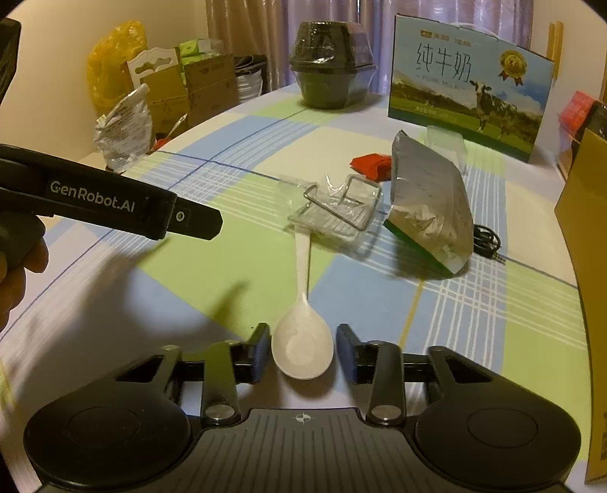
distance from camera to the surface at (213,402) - 6.1 centimetres
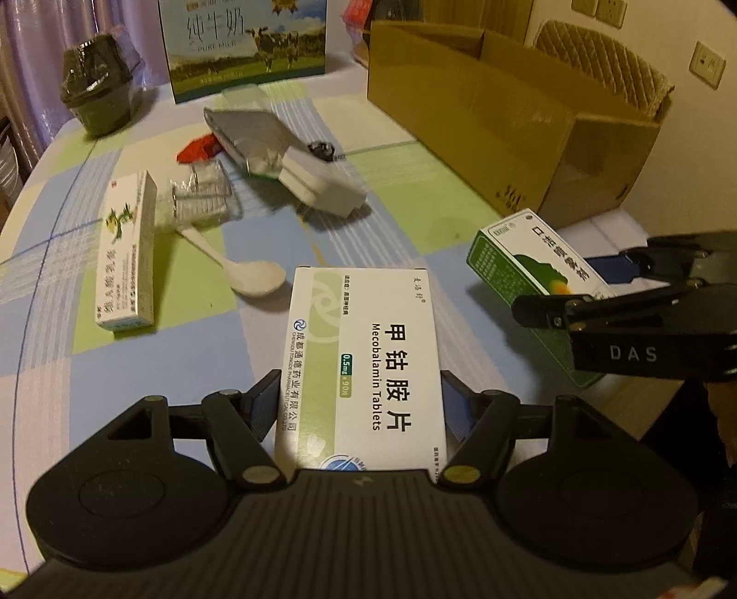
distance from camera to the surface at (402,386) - 14.0 centimetres
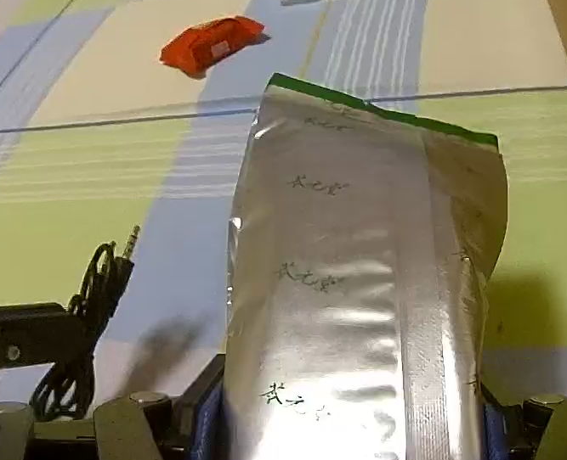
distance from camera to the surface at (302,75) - 40.6 centimetres
